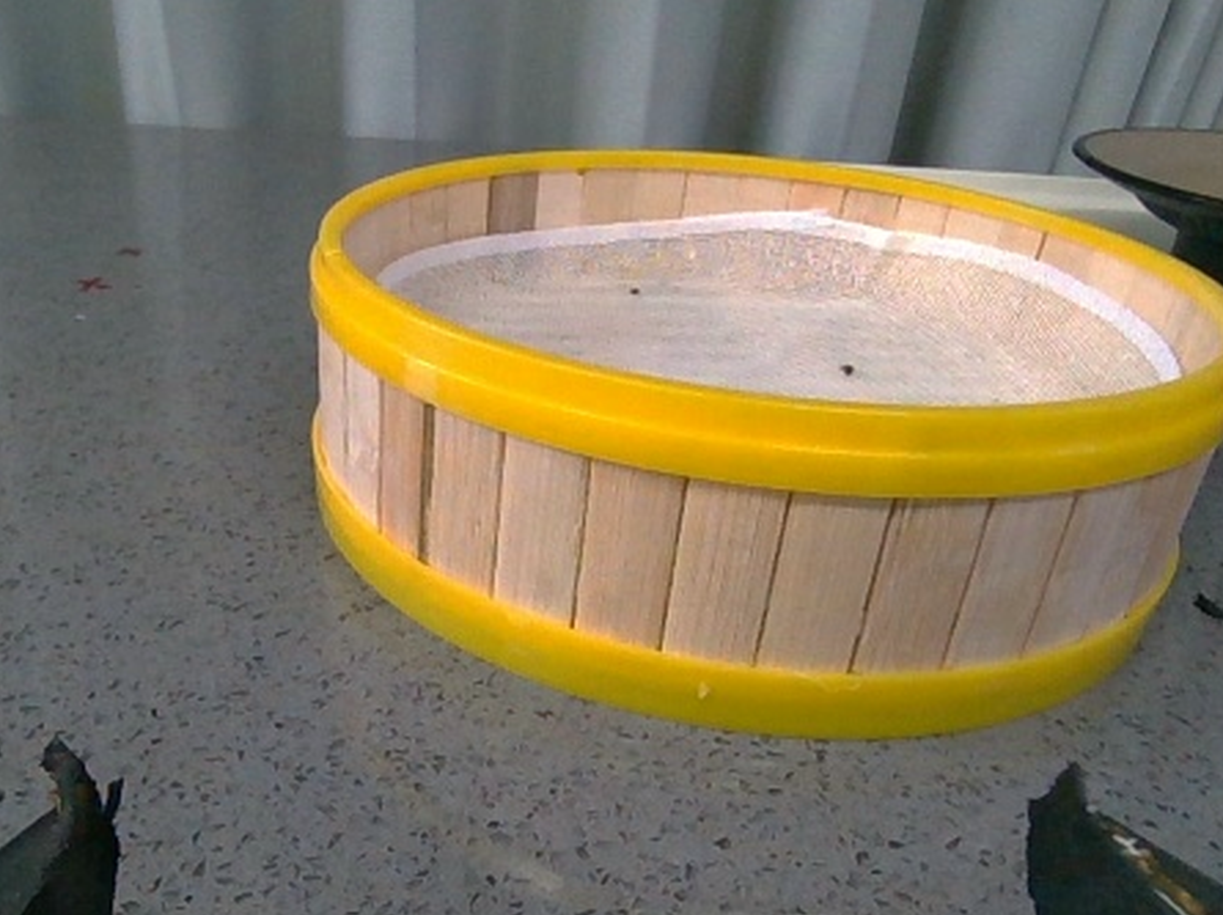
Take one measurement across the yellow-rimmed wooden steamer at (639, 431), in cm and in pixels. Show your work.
True size ~ 18.0 cm
Opposite edges: (322, 398), (1194, 490)
Size in the image = sqrt((1194 - 322)**2 + (490 - 398)**2) = 877 px
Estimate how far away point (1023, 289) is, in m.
0.322
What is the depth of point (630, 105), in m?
0.700
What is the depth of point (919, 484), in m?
0.183
